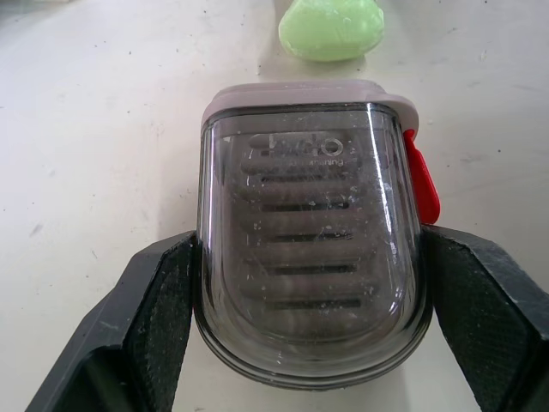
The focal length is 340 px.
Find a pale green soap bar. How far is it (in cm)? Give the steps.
Pixel: (321, 30)
Edge pixels: (279, 30), (383, 30)
Span in the image = 383 - 279 = 104 px
Physical span ~ 4.8 cm
Depth = focal length * physical span / span in the image = 340 * 4.8 / 104 = 15.7 cm
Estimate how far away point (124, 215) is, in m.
0.14
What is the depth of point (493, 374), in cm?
6.6
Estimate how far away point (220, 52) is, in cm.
17.3
